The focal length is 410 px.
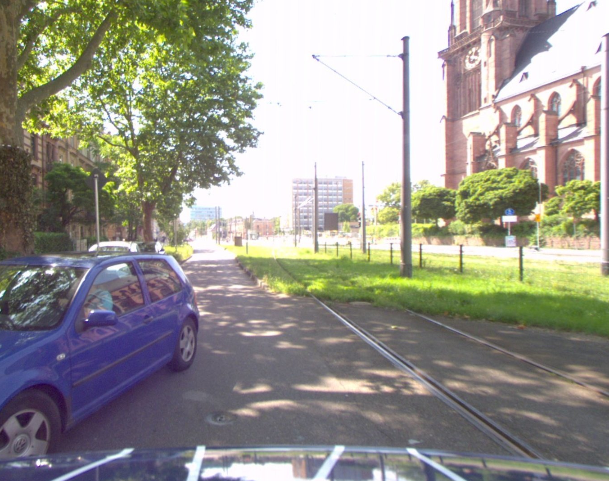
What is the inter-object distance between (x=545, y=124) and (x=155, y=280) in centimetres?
6166

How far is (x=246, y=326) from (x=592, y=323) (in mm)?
5620

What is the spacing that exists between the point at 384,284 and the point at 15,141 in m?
10.4

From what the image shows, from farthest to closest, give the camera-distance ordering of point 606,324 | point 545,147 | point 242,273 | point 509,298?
point 545,147 → point 242,273 → point 509,298 → point 606,324

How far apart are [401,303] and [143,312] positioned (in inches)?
282

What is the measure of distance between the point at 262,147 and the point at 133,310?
22.0 meters

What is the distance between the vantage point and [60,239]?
22.9 m

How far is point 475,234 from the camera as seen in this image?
51822mm

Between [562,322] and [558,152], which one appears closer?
[562,322]

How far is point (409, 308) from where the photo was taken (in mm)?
9286

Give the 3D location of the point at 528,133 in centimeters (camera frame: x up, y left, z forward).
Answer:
(1441, -2848, 6503)

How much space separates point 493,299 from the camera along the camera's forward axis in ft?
34.7

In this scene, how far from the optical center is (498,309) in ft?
30.1

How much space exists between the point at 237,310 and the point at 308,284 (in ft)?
14.2

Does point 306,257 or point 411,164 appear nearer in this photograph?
point 411,164

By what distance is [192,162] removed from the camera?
26.2 metres

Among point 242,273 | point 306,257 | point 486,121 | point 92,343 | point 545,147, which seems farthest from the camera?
point 486,121

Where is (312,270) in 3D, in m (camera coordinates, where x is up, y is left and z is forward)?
(-1.32, -0.07, 18.61)

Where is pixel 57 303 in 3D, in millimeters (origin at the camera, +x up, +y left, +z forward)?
(-653, 2509, 3683)

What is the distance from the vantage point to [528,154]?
6023 centimetres

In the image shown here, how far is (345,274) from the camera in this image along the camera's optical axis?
1630cm

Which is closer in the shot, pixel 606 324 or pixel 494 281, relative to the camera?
pixel 606 324

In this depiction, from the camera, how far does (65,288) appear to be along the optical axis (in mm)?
3033
